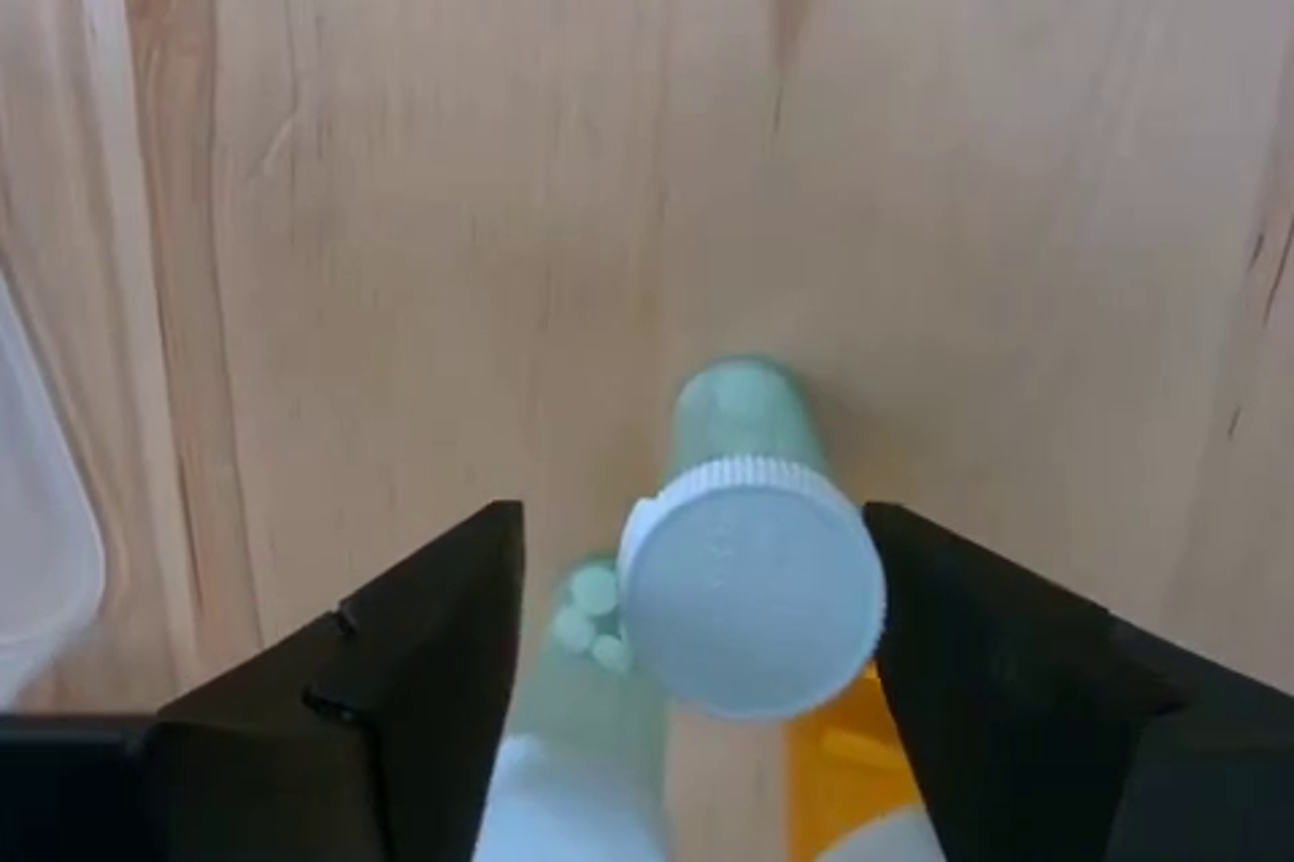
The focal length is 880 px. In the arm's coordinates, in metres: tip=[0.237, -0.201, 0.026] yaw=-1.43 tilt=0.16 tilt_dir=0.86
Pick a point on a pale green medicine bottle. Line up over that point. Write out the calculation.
Pale green medicine bottle: at (749, 563)
Going straight down, the gripper lands at: (708, 546)
Gap right in the image ≈ 0.005 m
Gap up in the image ≈ 0.010 m
Image right, in the arm's axes = (cos(yaw), sin(yaw)) = (cos(-1.43), sin(-1.43)) = (0.140, -0.990)
Image up, in the arm's axes = (-sin(yaw), cos(yaw)) = (0.990, 0.140)
Move = gap right × image right + gap up × image up = 0.005 × (0.140, -0.990) + 0.010 × (0.990, 0.140) = (0.011, -0.004) m
Target = tip + move = (0.237, -0.201) + (0.011, -0.004) = (0.248, -0.205) m
Distance to move = √(0.011² + (-0.004)²) = 0.012 m
Lined up before the move (within 0.02 m)? 0.012 < 0.02, so yes
